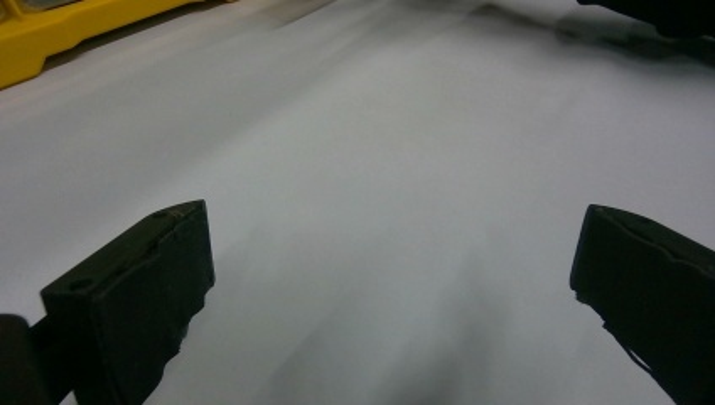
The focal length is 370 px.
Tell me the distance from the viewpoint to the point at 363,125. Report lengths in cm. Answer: 20.6 centimeters
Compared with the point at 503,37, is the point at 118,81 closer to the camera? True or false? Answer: True
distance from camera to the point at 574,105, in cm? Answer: 23.5 centimeters
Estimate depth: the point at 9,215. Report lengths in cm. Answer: 15.2 centimeters
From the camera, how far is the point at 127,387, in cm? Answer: 6.3 centimeters
